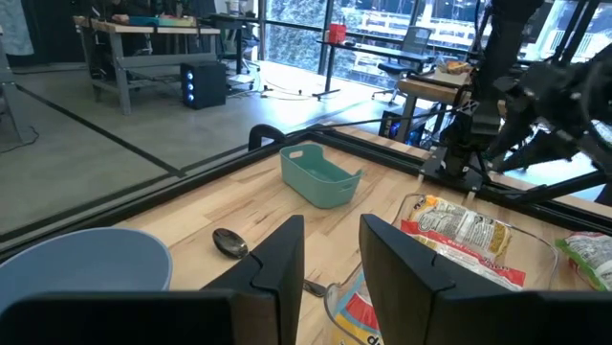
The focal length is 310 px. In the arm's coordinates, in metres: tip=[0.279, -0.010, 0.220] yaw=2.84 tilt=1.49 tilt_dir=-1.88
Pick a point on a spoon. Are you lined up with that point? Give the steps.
Spoon: at (230, 243)
Going straight down, the gripper lands: below the image
Gap right in the image ≈ -0.084 m
Gap up in the image ≈ 0.244 m
Image right, in the arm's axes = (cos(yaw), sin(yaw)) = (cos(2.84), sin(2.84)) = (-0.955, 0.297)
Image up, in the arm's axes = (-sin(yaw), cos(yaw)) = (-0.297, -0.955)
Move = gap right * image right + gap up * image up = -0.084 * (-0.955, 0.297) + 0.244 * (-0.297, -0.955) = (0.008, -0.258) m
Goal = tip + move = (0.279, -0.010) + (0.008, -0.258) = (0.287, -0.268) m
Length of the move = sqrt(0.008^2 + (-0.258)^2) = 0.258 m
Lined up (within 0.02 m)? 0.258 >= 0.02, so no
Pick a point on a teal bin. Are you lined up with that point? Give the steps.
Teal bin: at (326, 185)
Going straight down, the gripper lands: below the image
Gap right in the image ≈ 0.042 m
Gap up in the image ≈ 0.365 m
Image right, in the arm's axes = (cos(yaw), sin(yaw)) = (cos(2.84), sin(2.84)) = (-0.955, 0.297)
Image up, in the arm's axes = (-sin(yaw), cos(yaw)) = (-0.297, -0.955)
Move = gap right * image right + gap up * image up = 0.042 * (-0.955, 0.297) + 0.365 * (-0.297, -0.955) = (-0.149, -0.336) m
Goal = tip + move = (0.279, -0.010) + (-0.149, -0.336) = (0.130, -0.346) m
Length of the move = sqrt((-0.149)^2 + (-0.336)^2) = 0.368 m
Lined up (within 0.02 m)? 0.368 >= 0.02, so no
